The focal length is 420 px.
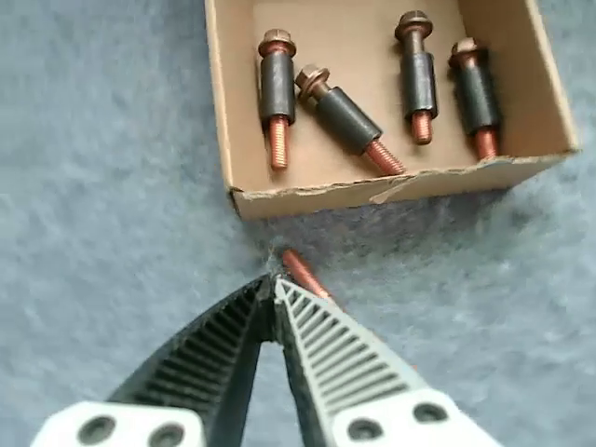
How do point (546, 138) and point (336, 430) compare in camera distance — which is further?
point (546, 138)

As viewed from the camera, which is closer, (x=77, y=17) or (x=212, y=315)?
(x=212, y=315)

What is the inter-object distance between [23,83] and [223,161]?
14.7 centimetres

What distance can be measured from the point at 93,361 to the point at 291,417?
0.098m

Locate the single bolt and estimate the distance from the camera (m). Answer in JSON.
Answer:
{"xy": [299, 270], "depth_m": 0.210}

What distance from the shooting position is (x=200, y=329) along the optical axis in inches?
4.09

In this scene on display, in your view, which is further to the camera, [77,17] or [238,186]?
[77,17]

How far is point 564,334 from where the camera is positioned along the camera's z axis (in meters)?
0.211

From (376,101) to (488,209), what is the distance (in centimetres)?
8.5

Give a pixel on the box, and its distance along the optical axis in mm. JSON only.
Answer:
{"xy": [278, 145], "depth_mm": 217}

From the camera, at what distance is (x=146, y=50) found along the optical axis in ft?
0.787

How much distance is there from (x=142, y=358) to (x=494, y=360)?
0.561 ft

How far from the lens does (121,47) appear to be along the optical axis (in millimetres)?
239

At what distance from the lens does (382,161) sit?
0.715 ft

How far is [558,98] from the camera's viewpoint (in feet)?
0.614

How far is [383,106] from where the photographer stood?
0.779 feet

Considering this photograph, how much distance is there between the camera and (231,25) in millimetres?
202

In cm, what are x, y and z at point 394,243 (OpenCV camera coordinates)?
(5.0, 1.0, 22.0)

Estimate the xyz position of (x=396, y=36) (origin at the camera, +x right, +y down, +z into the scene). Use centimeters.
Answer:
(5.7, -10.8, 24.3)
